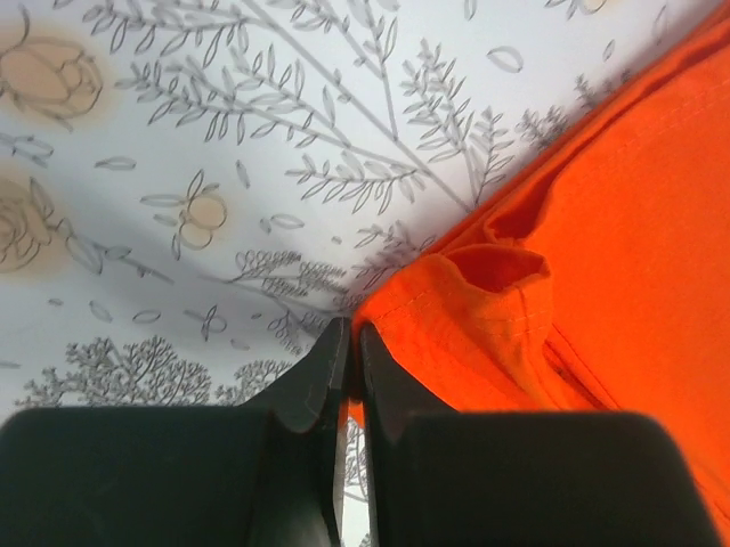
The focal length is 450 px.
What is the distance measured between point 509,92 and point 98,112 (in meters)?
0.11

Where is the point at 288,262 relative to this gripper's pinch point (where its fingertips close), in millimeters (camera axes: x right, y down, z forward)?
(-19, -22, -15)

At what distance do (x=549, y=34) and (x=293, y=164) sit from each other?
8.0 centimetres

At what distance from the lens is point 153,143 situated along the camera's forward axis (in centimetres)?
10.9

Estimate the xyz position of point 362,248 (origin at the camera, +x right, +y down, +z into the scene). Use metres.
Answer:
(0.002, -0.009, 0.139)

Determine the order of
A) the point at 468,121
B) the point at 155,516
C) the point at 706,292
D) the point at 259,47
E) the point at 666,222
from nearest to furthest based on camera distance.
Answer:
the point at 155,516, the point at 259,47, the point at 468,121, the point at 666,222, the point at 706,292

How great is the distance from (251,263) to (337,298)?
30mm

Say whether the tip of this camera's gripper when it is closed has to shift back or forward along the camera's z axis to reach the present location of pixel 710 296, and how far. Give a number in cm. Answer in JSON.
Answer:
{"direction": "forward", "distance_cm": 4.0}

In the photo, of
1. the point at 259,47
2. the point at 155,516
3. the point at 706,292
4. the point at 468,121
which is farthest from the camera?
the point at 706,292

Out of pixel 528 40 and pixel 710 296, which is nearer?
pixel 528 40

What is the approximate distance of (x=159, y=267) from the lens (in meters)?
0.12

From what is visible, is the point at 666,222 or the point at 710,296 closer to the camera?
the point at 666,222

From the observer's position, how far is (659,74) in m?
0.13

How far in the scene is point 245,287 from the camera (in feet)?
0.44

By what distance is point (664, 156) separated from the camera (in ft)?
0.48

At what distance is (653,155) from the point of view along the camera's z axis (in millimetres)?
146

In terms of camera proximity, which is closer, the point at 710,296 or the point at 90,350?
the point at 90,350

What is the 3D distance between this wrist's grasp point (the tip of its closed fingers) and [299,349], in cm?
1.9

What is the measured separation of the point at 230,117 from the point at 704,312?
0.688 feet

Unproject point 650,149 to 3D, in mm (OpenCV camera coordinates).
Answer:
(96, -42, 144)

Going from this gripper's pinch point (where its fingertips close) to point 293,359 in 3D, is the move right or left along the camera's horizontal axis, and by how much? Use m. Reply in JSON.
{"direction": "left", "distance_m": 0.020}

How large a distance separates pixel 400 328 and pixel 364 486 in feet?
0.30

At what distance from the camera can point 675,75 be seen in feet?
0.43

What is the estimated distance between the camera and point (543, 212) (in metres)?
0.13

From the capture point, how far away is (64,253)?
0.12 meters

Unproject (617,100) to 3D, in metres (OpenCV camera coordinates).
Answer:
(0.078, -0.053, 0.131)

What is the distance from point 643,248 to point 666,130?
0.04 metres
